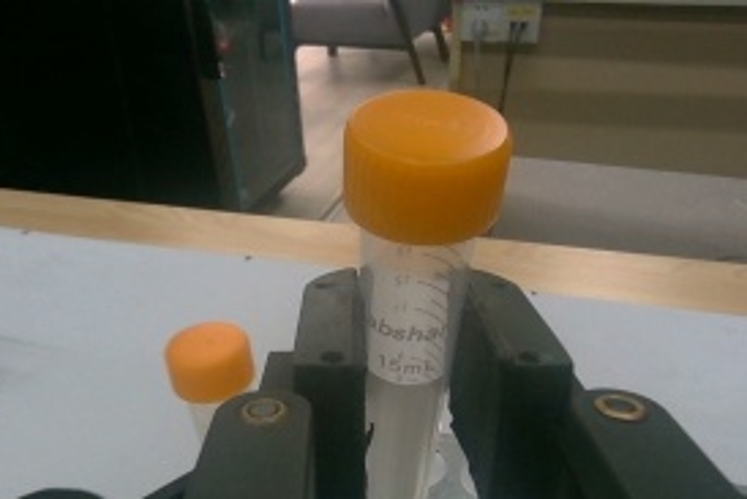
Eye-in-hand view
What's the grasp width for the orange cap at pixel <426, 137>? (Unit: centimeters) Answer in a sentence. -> In reality, the orange cap at pixel <426, 137> is 1.7 cm wide.
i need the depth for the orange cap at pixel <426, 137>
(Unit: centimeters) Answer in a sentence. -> The photo places the orange cap at pixel <426, 137> at a depth of 6.3 cm.
